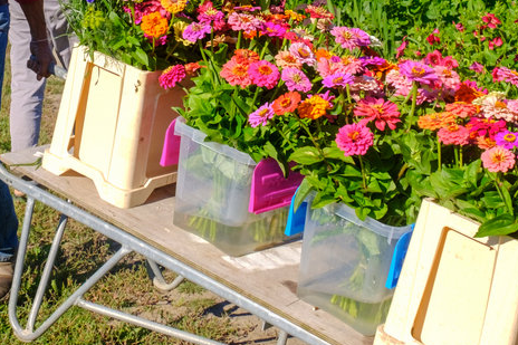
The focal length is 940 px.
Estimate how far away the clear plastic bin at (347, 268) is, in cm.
223.6
